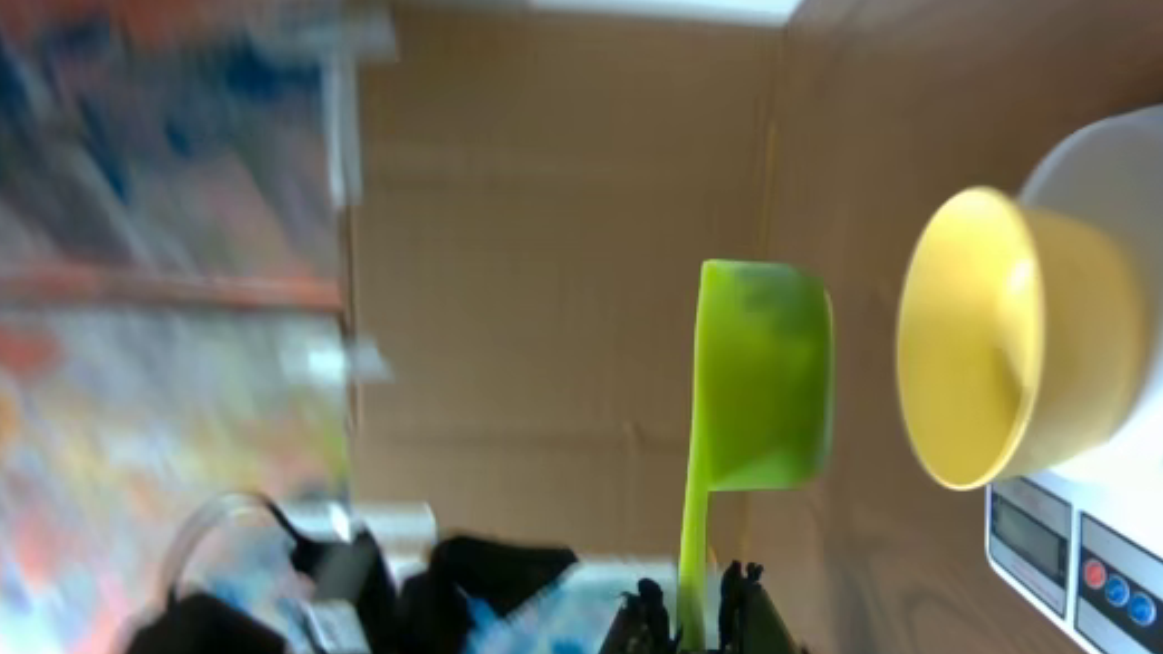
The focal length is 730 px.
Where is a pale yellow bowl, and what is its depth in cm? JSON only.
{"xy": [976, 396], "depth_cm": 33.4}
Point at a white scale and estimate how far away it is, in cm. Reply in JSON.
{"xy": [1130, 536], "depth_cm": 27.6}
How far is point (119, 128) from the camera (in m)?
0.98
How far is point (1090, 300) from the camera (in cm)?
24.2
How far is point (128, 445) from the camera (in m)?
1.05
